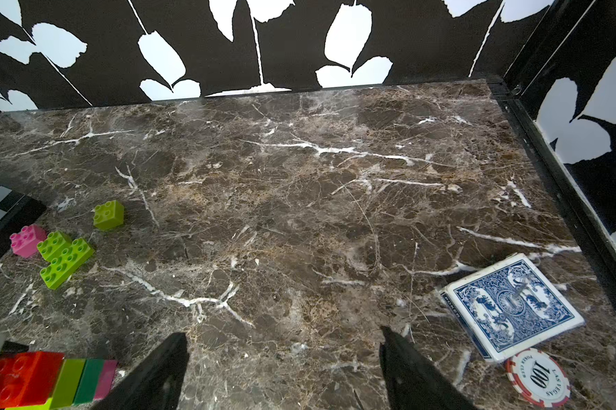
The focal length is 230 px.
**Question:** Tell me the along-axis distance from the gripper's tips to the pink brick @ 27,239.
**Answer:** Along the tool axis, the pink brick @ 27,239 sits beyond the tool tip by 21.4 cm.

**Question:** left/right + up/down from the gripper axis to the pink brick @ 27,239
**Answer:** In gripper coordinates, pointing the fingers straight at the pink brick @ 27,239 calls for a shift of 36.9 cm to the left and 9.7 cm down.

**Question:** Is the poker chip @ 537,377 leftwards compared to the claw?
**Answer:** No.

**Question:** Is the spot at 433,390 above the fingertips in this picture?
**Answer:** No.

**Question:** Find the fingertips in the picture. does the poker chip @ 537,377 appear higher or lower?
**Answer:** In the picture, the poker chip @ 537,377 appears lower than the fingertips.

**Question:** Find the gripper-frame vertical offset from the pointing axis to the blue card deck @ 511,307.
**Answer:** The up/down offset of the blue card deck @ 511,307 from the tool axis, in the gripper frame, is 8.9 cm down.

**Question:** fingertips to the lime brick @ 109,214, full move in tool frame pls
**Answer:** The fingertips will meet the lime brick @ 109,214 after a gripper-frame move of 25.4 cm to the left, 6.9 cm down and 23.4 cm forward.

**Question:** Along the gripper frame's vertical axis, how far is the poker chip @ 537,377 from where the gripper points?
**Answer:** In the gripper frame, the vertical correction needed to align with the poker chip @ 537,377 is 12.7 cm down.

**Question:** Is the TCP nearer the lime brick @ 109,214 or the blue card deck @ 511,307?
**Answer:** From the fingertips, the nearer of the lime brick @ 109,214 and the blue card deck @ 511,307 is the blue card deck.

